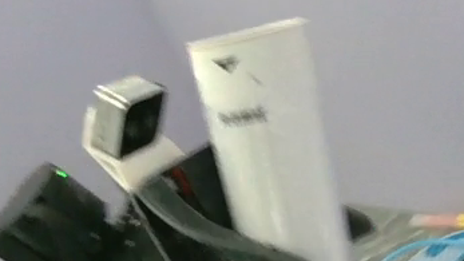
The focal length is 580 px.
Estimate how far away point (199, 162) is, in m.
0.37
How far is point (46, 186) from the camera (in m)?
0.37
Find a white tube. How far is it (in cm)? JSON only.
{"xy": [252, 64], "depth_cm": 28.2}
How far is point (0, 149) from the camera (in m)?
0.83
